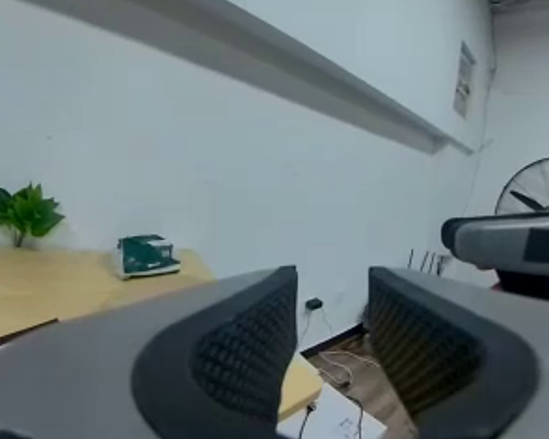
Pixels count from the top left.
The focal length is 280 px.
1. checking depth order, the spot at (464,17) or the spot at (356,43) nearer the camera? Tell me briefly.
The spot at (356,43) is in front.
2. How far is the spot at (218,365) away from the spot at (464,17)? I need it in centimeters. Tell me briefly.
I get 247.2 cm.
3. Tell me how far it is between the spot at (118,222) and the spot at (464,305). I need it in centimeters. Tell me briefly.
90.5 cm
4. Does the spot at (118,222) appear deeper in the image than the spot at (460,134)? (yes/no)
No.
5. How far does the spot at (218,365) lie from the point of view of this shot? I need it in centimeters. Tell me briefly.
Somewhere near 8.9 cm.
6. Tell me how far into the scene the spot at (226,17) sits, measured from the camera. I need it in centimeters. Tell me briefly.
About 70.3 cm.
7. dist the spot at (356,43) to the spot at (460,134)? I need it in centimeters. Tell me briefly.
Just about 146.8 cm.
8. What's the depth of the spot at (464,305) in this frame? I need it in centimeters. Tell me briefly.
Depth: 7.5 cm.
